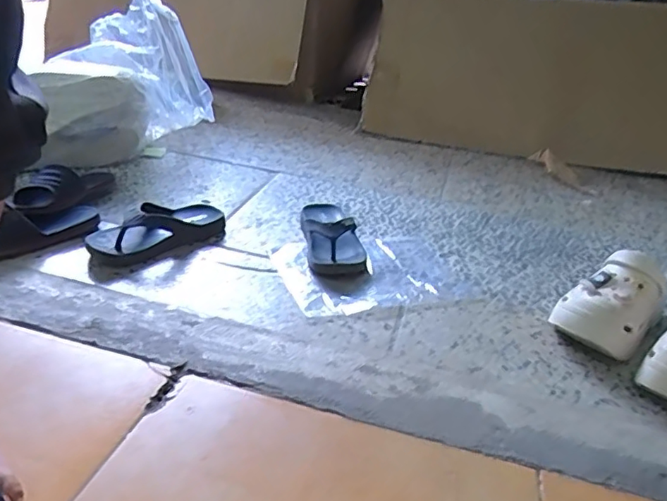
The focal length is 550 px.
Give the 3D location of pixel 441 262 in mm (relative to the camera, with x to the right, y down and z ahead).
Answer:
(189, 22, 977)

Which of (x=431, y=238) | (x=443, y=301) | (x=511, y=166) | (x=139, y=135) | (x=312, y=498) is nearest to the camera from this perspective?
(x=312, y=498)

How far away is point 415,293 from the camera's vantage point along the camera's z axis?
0.865 metres

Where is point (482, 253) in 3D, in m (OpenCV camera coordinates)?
(0.278, 0.006, 1.032)

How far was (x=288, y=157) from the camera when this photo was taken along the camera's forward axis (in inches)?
53.80

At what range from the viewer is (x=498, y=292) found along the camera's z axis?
0.913 metres

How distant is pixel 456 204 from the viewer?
122.8cm

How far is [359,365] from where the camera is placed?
2.293ft

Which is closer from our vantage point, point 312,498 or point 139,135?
point 312,498

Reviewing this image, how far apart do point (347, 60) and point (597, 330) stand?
1680 mm

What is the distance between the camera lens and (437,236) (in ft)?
3.511

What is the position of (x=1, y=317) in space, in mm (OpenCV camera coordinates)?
(-408, 83, 683)

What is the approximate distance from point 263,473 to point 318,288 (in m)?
0.370

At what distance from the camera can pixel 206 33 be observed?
6.059 ft

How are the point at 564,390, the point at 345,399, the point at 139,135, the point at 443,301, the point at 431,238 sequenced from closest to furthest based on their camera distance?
the point at 345,399 → the point at 564,390 → the point at 443,301 → the point at 431,238 → the point at 139,135

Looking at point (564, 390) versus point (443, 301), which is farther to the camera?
point (443, 301)

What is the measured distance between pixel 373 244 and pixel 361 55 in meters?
1.394

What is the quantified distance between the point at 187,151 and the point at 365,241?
558mm

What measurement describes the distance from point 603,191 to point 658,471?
0.978 meters

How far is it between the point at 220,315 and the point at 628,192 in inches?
46.14

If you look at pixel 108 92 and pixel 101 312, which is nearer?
pixel 101 312

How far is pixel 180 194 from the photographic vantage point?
1120mm

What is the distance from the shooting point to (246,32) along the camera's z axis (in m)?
1.786
